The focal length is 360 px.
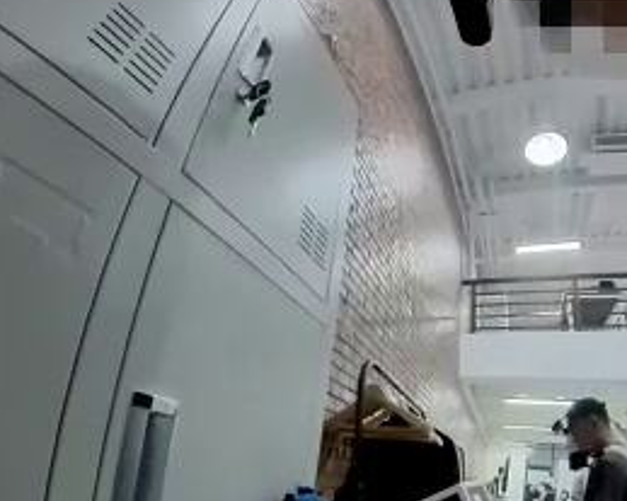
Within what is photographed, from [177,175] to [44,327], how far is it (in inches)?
6.40

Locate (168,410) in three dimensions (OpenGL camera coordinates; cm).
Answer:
(-10.6, -10.9, -23.2)

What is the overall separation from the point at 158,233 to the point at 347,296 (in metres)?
1.525

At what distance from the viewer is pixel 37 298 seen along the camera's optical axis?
17.6 centimetres

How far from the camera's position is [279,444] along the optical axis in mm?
335

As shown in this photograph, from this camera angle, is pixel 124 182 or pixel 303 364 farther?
pixel 303 364

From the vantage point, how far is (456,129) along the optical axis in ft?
16.273

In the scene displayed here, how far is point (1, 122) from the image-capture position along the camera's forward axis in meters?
0.179

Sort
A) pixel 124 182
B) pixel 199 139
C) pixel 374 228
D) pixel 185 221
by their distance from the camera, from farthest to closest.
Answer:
pixel 374 228
pixel 199 139
pixel 185 221
pixel 124 182

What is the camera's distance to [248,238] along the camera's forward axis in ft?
1.195

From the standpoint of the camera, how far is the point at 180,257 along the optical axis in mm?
280

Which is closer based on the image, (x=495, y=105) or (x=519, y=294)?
(x=495, y=105)

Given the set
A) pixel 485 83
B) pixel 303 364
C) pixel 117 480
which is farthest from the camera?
pixel 485 83

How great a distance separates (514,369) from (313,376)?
210.62 inches

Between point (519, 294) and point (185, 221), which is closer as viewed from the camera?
point (185, 221)

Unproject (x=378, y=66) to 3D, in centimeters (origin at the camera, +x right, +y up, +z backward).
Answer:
(50.7, 148.4, -299.2)

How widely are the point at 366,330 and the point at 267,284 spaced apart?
1.615 meters

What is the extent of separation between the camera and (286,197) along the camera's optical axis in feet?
1.461

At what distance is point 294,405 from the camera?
0.376 m

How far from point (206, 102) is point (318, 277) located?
10.46 inches

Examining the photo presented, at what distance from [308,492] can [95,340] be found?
0.301m

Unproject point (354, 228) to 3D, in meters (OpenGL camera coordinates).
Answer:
(0.211, 0.115, -1.951)

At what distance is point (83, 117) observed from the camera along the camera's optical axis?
0.755 feet
